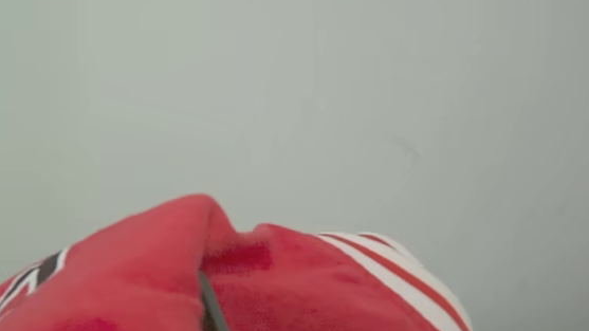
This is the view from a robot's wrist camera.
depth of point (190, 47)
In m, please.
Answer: 0.584m or so.
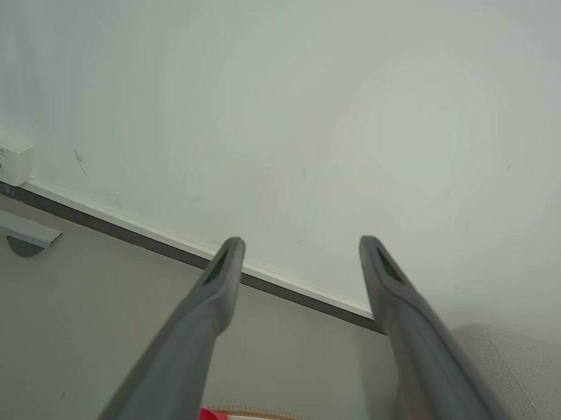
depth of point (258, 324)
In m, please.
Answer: 0.716m or so.
